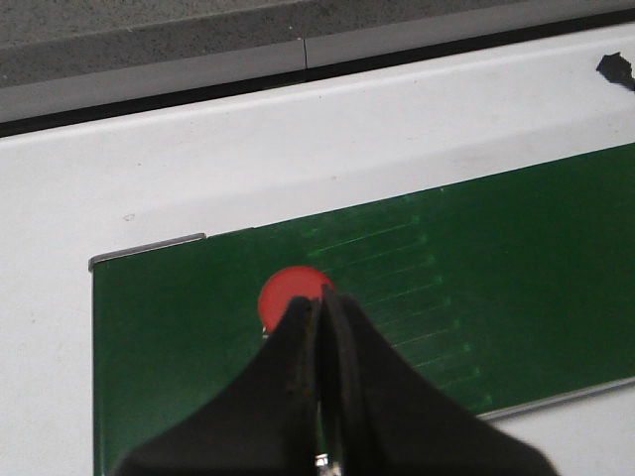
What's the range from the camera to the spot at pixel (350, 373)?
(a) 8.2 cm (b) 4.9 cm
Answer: a
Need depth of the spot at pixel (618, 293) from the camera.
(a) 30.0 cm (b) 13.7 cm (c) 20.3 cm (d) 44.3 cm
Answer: a
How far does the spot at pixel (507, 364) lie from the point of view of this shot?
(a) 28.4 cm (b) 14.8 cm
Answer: a
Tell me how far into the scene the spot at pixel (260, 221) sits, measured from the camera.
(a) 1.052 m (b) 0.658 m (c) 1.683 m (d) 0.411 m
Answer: d
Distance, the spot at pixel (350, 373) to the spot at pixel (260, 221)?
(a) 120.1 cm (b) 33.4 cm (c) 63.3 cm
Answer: b
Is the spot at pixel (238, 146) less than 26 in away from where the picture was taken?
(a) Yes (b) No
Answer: a
